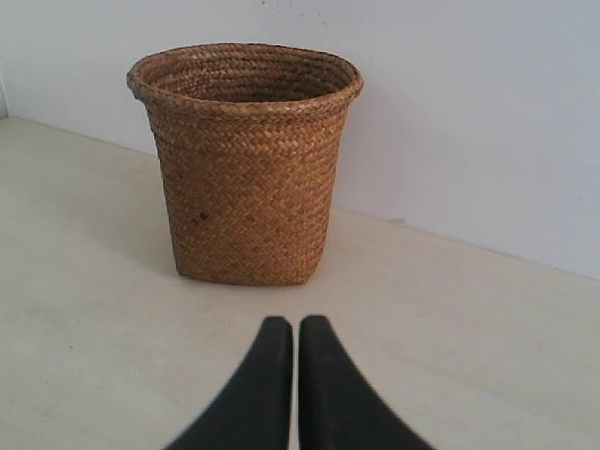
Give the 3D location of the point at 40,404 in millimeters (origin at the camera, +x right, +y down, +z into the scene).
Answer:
(-235, 162, 519)

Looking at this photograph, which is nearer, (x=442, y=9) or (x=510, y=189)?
(x=442, y=9)

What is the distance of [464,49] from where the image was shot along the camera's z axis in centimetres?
63.1

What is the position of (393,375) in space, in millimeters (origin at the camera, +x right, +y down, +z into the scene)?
(91, 148, 556)

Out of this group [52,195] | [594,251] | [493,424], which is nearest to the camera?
[493,424]

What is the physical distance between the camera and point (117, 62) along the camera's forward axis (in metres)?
0.909

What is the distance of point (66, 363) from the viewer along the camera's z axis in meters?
0.562

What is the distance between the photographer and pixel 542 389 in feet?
1.785

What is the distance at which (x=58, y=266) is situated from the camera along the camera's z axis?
700 millimetres

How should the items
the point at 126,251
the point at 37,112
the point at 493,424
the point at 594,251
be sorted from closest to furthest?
the point at 493,424, the point at 594,251, the point at 126,251, the point at 37,112

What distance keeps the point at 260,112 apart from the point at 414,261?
31.2 cm

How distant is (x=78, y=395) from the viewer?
52.9 cm

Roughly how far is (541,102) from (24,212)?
702 millimetres

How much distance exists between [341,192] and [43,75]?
0.605 m

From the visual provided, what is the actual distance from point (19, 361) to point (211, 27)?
0.492 metres

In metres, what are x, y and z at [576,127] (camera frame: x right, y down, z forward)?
(0.304, -0.108, 0.615)

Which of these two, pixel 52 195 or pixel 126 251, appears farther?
pixel 52 195

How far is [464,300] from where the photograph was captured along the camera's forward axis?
2.151 ft

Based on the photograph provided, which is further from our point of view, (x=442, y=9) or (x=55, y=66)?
(x=55, y=66)

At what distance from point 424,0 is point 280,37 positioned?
7.94 inches

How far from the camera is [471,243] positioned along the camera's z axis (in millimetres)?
753

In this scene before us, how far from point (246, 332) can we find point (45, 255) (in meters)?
0.300

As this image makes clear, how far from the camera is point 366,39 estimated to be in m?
0.681
